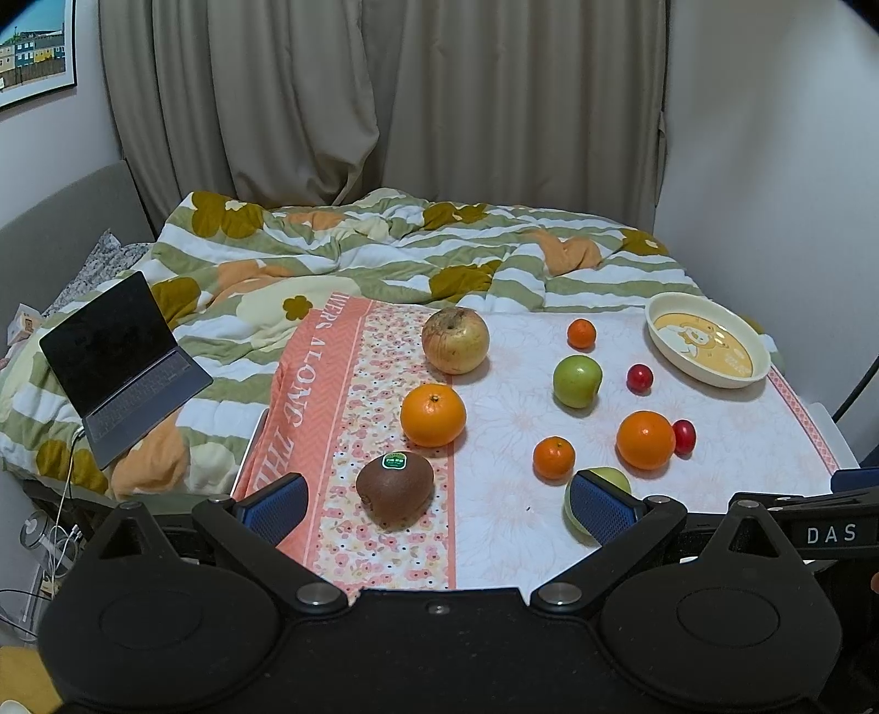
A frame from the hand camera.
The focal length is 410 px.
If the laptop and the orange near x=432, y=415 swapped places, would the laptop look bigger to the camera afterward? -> yes
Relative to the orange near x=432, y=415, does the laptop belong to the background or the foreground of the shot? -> the background
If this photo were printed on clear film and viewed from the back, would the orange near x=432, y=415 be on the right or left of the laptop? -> left
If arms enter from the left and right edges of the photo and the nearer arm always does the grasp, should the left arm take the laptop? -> yes
